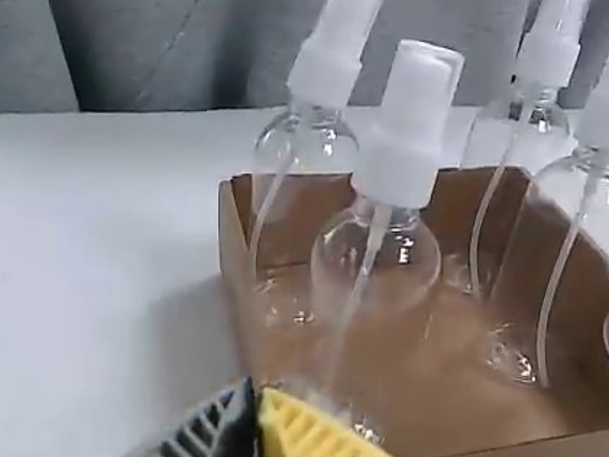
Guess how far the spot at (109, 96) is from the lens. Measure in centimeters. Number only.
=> 58.8
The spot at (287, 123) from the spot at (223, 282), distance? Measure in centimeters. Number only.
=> 13.2
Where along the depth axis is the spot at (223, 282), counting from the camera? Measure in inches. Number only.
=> 15.2
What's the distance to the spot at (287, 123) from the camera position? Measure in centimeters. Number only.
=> 28.8
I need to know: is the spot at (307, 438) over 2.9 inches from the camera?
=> Yes.
